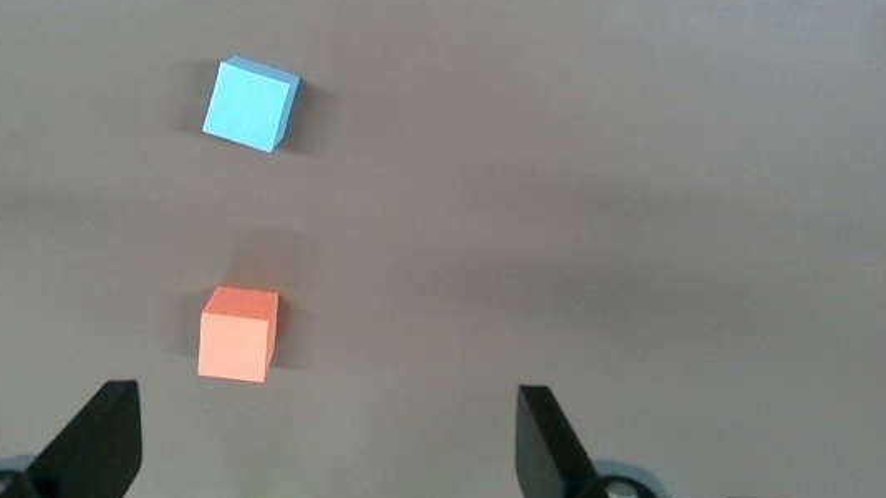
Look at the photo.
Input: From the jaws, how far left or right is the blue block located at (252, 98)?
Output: 0.086m left
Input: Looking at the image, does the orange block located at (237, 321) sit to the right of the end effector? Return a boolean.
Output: false
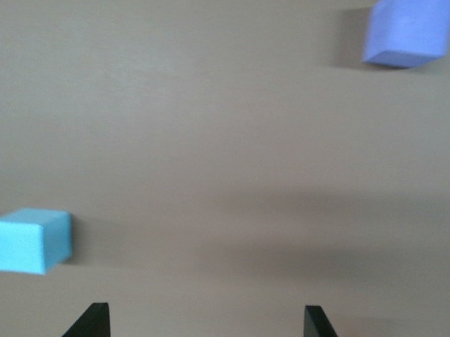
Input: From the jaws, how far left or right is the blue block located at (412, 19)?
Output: 0.189m right
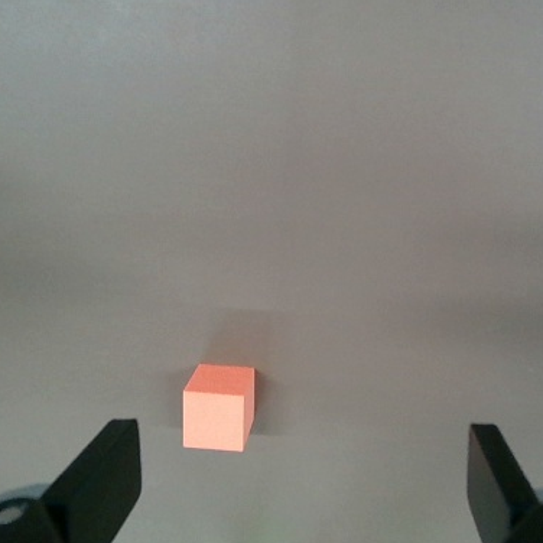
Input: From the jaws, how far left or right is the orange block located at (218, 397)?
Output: 0.110m left
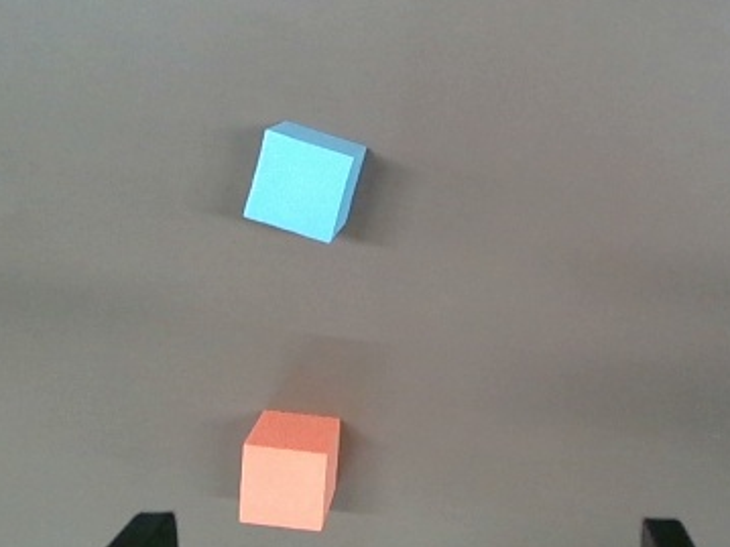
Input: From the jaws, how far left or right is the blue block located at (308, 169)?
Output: 0.088m left
